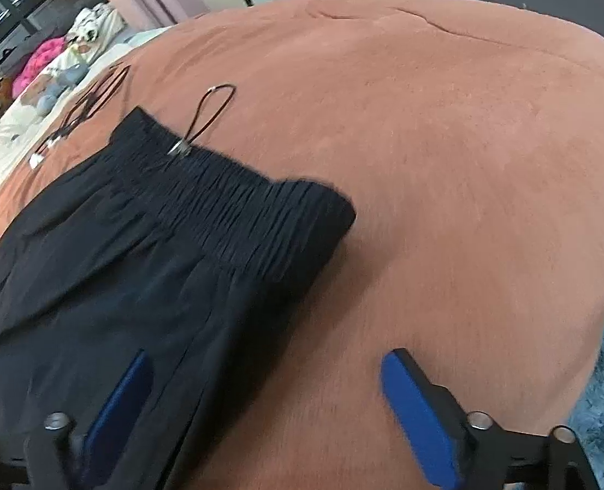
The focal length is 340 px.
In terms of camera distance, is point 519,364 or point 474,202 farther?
point 474,202

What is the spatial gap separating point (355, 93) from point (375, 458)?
197mm

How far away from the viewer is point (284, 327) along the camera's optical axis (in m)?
0.135

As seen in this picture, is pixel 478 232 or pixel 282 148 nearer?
pixel 478 232

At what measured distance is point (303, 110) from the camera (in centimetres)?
21.4

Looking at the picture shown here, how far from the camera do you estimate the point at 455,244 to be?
130 millimetres

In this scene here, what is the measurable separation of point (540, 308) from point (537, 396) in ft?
0.103

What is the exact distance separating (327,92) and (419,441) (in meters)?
0.205

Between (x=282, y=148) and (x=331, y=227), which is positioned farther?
(x=282, y=148)

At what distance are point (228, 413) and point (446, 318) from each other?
0.290 feet

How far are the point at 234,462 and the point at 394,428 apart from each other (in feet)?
0.194

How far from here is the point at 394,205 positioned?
151mm

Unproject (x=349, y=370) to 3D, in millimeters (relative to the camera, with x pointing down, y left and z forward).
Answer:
(43, -17, 117)

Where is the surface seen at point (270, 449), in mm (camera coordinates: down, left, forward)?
(72, 10, 109)

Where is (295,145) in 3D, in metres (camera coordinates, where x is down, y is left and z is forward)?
(-0.057, 0.003, 0.197)

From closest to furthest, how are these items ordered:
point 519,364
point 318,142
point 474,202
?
point 519,364
point 474,202
point 318,142

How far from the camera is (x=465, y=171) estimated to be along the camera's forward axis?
147mm

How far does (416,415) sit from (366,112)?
0.164 m

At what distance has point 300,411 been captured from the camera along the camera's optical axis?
0.374 ft

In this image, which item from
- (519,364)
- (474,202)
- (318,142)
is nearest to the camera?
(519,364)

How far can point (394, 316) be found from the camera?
12.3 cm

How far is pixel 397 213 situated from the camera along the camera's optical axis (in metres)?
0.148

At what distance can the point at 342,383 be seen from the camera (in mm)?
115
